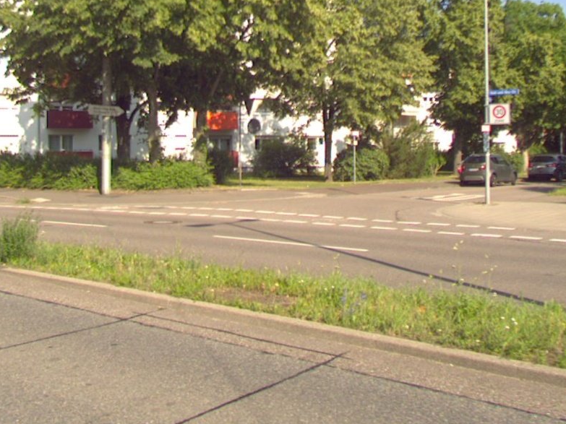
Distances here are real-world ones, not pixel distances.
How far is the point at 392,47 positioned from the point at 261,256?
90.4 feet

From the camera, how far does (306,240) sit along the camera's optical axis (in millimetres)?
12470

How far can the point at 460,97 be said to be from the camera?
42.8 meters

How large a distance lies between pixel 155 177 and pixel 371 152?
50.7 feet

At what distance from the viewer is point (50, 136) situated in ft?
154

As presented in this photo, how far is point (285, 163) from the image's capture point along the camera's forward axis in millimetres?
46317

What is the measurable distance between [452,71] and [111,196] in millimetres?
29335

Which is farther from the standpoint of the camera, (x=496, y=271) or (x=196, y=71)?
(x=196, y=71)

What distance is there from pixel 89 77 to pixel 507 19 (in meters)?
34.5

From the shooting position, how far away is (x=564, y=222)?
16476mm

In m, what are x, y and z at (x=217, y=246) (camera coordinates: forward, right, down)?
(11.54, -1.05, 0.53)

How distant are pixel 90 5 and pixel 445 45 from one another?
2593cm

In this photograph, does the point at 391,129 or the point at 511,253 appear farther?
the point at 391,129

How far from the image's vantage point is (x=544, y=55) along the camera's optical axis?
144 feet

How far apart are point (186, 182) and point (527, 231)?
46.7 feet

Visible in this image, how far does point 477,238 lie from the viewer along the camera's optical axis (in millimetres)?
13192

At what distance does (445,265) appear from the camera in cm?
992

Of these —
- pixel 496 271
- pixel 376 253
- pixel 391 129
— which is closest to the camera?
pixel 496 271

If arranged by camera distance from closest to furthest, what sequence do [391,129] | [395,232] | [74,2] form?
1. [395,232]
2. [74,2]
3. [391,129]

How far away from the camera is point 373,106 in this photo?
116 feet

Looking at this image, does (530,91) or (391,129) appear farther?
(530,91)

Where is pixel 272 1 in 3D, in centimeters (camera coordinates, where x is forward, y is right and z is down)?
(2354, -36, -682)

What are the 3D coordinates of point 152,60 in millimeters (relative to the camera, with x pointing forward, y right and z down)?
(23757, -4399, -4979)
